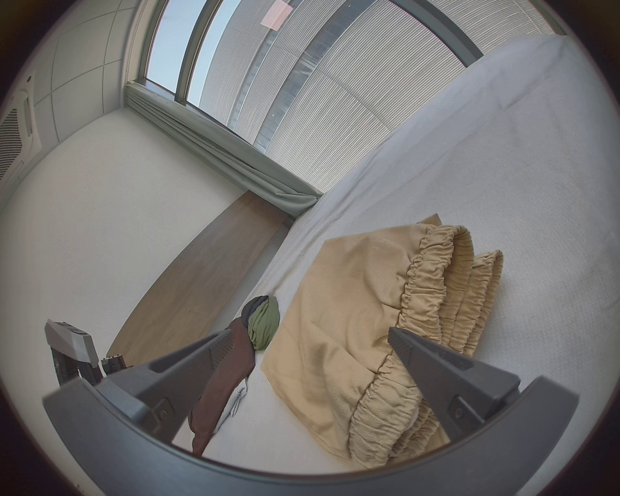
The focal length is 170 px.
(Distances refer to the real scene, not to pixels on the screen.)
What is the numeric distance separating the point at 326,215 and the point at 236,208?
0.820 m

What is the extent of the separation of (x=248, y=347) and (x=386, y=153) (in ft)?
2.432

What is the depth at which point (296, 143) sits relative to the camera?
1017 millimetres

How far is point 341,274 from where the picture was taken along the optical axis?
200 millimetres

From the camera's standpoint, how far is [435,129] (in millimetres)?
294

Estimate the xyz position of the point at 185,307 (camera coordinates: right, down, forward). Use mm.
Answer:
(-646, 307, 729)

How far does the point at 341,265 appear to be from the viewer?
0.211 m

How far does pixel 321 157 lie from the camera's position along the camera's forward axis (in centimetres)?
103.4

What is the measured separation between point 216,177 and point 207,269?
79.0 centimetres

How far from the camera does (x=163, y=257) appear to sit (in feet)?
2.579

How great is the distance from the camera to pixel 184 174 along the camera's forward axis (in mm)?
1063

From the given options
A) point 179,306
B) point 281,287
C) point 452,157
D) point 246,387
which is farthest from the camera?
point 179,306

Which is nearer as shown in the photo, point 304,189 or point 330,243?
point 330,243

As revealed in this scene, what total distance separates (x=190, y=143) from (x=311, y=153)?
1.000 m

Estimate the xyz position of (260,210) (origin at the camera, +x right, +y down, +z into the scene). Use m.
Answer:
(-0.376, -0.298, 1.252)

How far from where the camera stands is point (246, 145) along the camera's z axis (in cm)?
101.3

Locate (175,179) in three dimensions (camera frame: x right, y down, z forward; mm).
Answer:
(-1011, -524, 1003)

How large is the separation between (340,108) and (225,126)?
0.909 metres

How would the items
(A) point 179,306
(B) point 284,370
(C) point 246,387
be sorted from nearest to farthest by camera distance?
(B) point 284,370 < (C) point 246,387 < (A) point 179,306

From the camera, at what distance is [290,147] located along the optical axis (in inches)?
41.31

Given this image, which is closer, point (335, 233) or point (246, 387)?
point (246, 387)

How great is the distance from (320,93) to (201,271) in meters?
1.240
